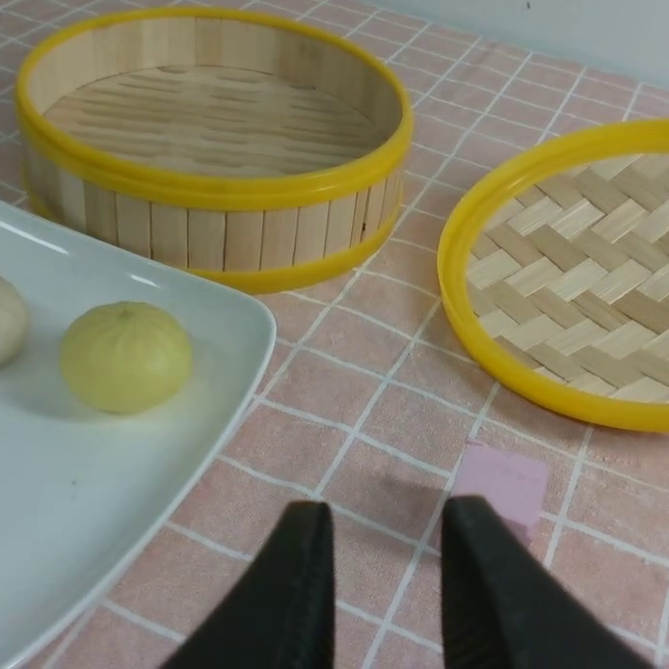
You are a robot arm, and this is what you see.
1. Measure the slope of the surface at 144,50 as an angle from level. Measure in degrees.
89°.
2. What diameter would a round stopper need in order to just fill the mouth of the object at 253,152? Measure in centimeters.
21.6 centimetres.
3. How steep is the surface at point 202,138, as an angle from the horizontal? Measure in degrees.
1°.
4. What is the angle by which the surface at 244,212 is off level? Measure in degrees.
90°.
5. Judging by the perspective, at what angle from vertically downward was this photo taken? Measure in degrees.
50°.
